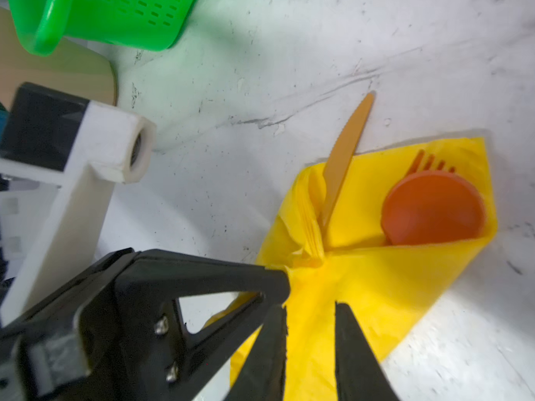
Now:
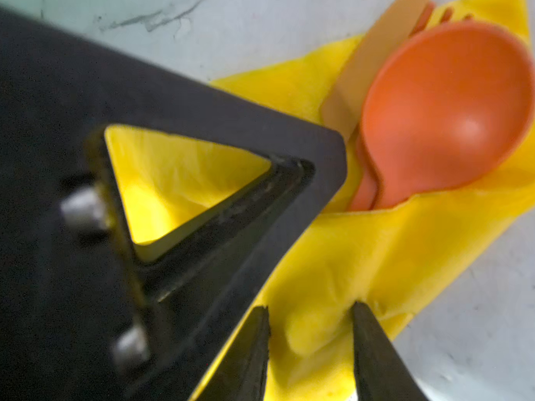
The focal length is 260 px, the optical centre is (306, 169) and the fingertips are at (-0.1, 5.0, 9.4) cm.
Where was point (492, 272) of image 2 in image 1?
[468, 315]
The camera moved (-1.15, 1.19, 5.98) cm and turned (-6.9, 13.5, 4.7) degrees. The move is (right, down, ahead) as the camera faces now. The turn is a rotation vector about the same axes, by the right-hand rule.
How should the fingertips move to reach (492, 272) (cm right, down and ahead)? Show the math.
Same point in image 1: (468, 315)
Lens distortion: small
Corrected for the turn = (468, 315) rotated by (6.9, -13.5, -4.7) degrees = (395, 254)
Shift in x = 395 − 492 = -97 px
Pixels from centre = 395 − 306 = 89 px
Depth = (focal length × move right − pixels from centre × move ahead) ÷ shift = (260 × (-1.15) − 89 × 5.98) ÷ (-97) = (-299 − 532.22) ÷ (-97) = -831.22 ÷ (-97) = 8.6 cm
Right of the camera ≈ 6.2 cm
Down from the camera ≈ 3.2 cm
From the fingertips = (right, down, depth) − fingertips = (6.2, 3.2, 8.6) − (-0.1, 5.0, 9.4) = (6.3, -1.8, -0.8) cm
Would closing now pinch that exact spot? no
